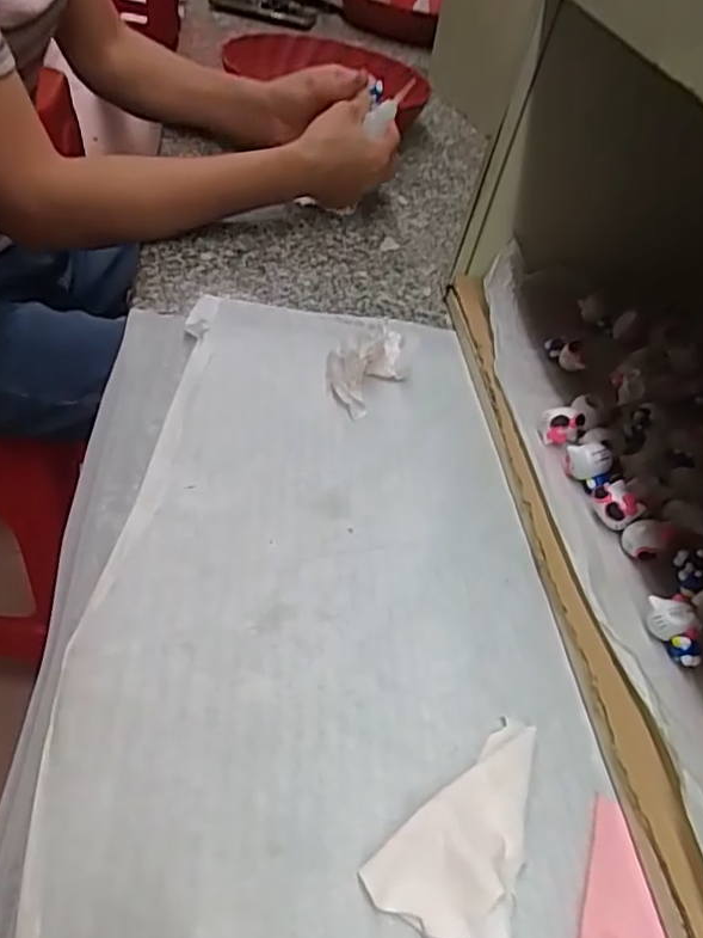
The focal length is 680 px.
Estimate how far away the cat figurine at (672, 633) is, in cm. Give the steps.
Opposite edges: (679, 596), (679, 666)
Actual size: about 3.4 cm
Size in the image = 666 - 596 = 70 px
Depth = focal length * actual size / size in the image = 680 * 3.4 / 70 = 33.0 cm
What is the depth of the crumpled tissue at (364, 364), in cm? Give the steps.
Opposite edges: (332, 395), (402, 333)
Actual size: about 6.2 cm
Size in the image = sqrt((402 - 332)^2 + (395 - 333)^2) = 94 px
Depth = focal length * actual size / size in the image = 680 * 6.2 / 94 = 44.9 cm
